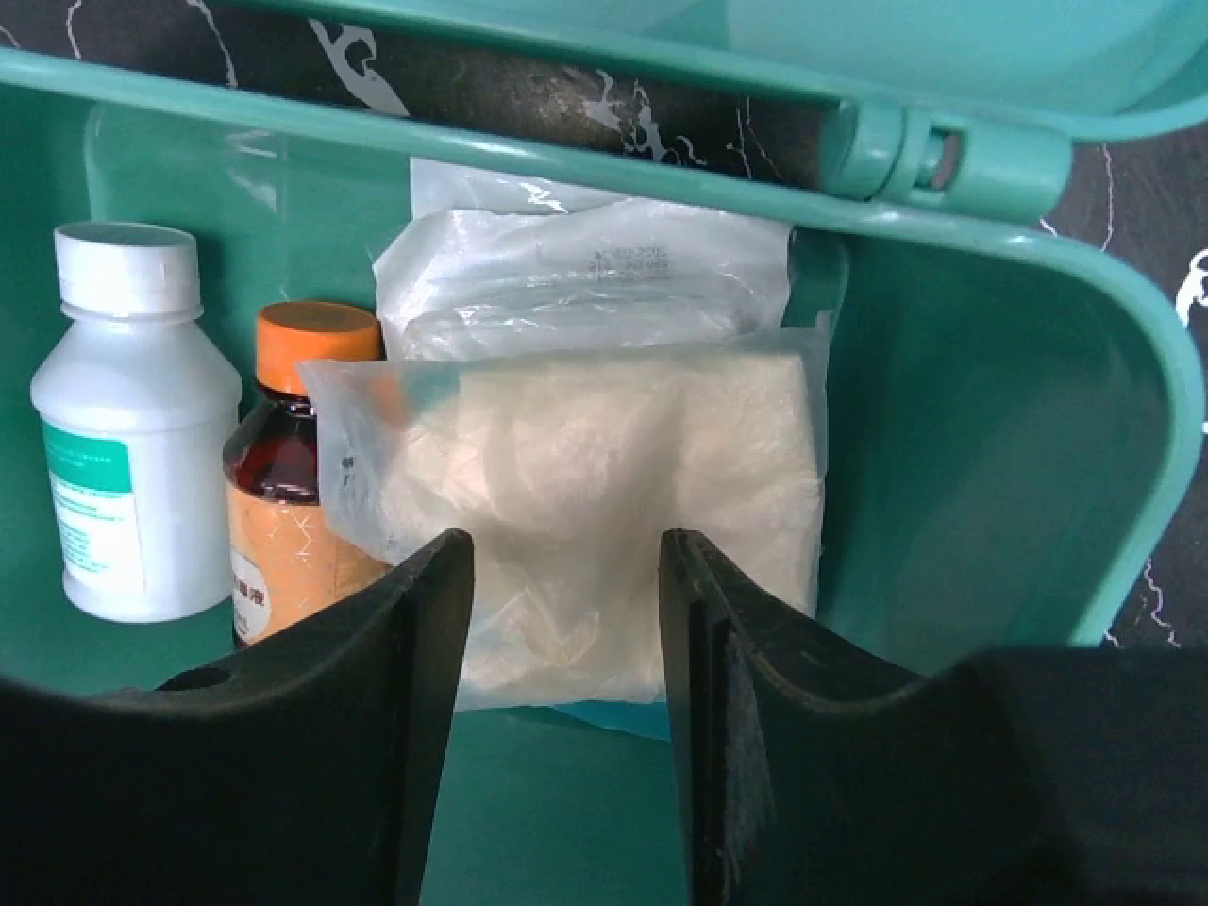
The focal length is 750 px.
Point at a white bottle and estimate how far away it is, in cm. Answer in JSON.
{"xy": [136, 395], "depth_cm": 17.1}
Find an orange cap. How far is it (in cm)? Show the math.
Position in the image: (295, 331)
Opposite edges: (257, 348), (378, 348)
Apparent size = 378 − 257 = 121 px
Physical size ≈ 2.7 cm
Distance from the camera = focal length × physical size / apparent size = 750 × 2.7 / 121 = 16.7 cm
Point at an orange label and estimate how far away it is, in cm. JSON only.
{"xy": [291, 567], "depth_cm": 18.4}
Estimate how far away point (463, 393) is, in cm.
14.9
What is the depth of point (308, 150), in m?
0.19
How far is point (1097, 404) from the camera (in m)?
0.09
